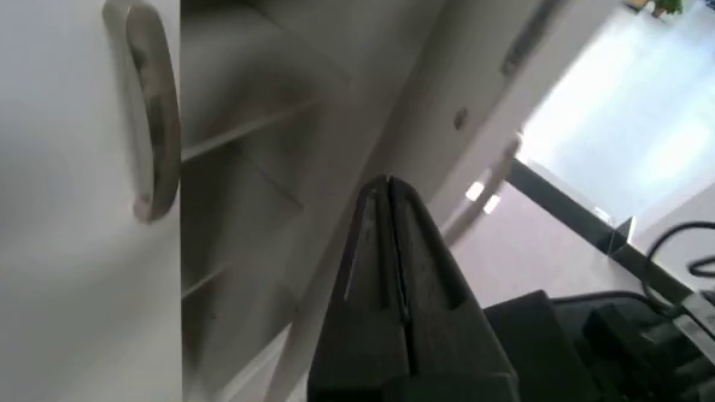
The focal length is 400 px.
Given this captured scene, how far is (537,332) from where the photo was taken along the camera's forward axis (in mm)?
278

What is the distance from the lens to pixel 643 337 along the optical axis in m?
0.267

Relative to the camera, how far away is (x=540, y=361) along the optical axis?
0.267m

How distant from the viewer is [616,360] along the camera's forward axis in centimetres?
27.4

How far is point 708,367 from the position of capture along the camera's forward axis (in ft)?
0.806

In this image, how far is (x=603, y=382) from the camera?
0.865ft

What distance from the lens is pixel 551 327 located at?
27.8 centimetres
